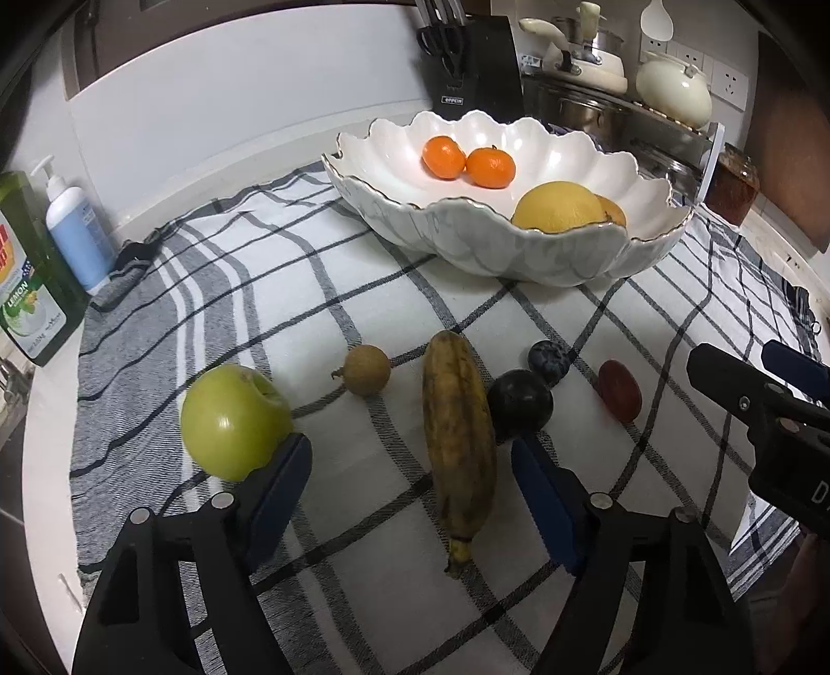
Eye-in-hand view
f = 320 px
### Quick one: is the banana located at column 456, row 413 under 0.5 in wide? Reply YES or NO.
NO.

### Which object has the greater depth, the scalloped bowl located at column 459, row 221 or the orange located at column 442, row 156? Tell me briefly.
The orange is further.

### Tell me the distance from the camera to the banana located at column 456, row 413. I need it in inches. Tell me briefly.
Maybe 4.4 in.

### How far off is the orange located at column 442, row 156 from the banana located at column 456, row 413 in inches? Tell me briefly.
Straight line: 10.0 in.

